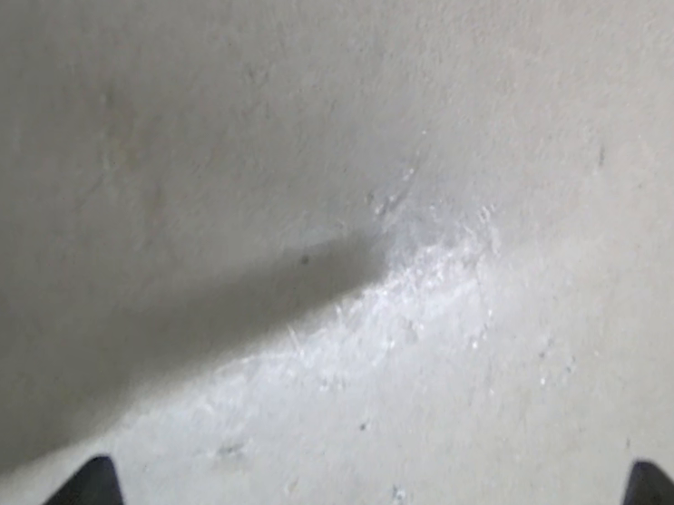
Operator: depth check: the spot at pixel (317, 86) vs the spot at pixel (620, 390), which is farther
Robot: The spot at pixel (620, 390).
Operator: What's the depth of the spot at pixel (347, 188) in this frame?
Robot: Roughly 116 millimeters.
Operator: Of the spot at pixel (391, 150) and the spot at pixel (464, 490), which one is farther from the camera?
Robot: The spot at pixel (464, 490).
